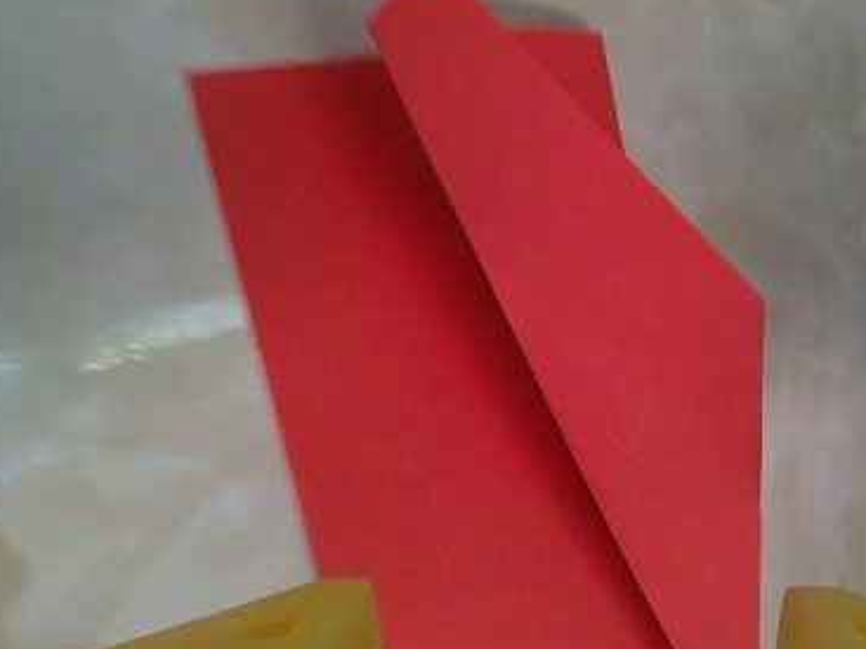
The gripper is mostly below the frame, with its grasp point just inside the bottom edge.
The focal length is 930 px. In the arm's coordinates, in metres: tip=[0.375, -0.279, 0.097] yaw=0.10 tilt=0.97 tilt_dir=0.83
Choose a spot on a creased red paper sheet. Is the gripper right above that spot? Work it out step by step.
Creased red paper sheet: pixel (548, 510)
Spot straight below the gripper: (226, 546)
Offset right in the image ≈ 0.069 m
Offset up in the image ≈ 0.001 m
Image right, in the arm's axes = (cos(yaw), sin(yaw)) = (cos(0.10), sin(0.10)) = (0.995, 0.100)
Image up, in the arm's axes = (-sin(yaw), cos(yaw)) = (-0.100, 0.995)
Move = offset right * image right + offset up * image up = 0.069 * (0.995, 0.100) + 0.001 * (-0.100, 0.995) = (0.069, 0.008) m
New position = tip + move = (0.375, -0.279) + (0.069, 0.008) = (0.444, -0.271) m
Distance to move = sqrt(0.069^2 + 0.008^2) = 0.069 m
Lined up (within 0.02 m)? 0.069 >= 0.02, so no
